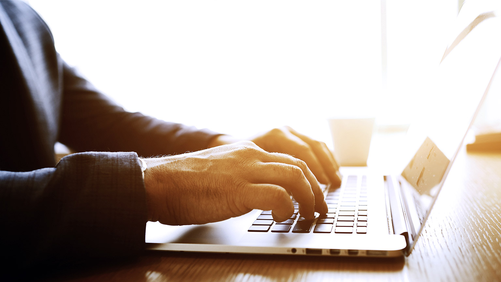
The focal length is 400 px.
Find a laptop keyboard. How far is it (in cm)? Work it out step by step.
Position in the image: (330, 221)
Edge pixels: (247, 230), (367, 202)
Apparent size = sqrt((367 - 247)**2 + (230 - 202)**2) = 123 px
Actual size ~ 12.5 cm
Depth = focal length * actual size / apparent size = 400 * 12.5 / 123 = 40.7 cm
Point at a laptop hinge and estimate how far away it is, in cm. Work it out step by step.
Position in the image: (396, 208)
Edge pixels: (388, 175), (407, 247)
Apparent size = sqrt((407 - 388)**2 + (247 - 175)**2) = 74 px
Actual size ~ 8.1 cm
Depth = focal length * actual size / apparent size = 400 * 8.1 / 74 = 43.8 cm
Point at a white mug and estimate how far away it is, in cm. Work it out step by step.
Position in the image: (352, 140)
Edge pixels: (350, 166), (352, 118)
Apparent size = sqrt((352 - 350)**2 + (166 - 118)**2) = 48 px
Actual size ~ 8.8 cm
Depth = focal length * actual size / apparent size = 400 * 8.8 / 48 = 73.3 cm
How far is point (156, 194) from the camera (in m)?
0.396
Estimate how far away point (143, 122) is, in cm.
76.0
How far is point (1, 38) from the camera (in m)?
0.647
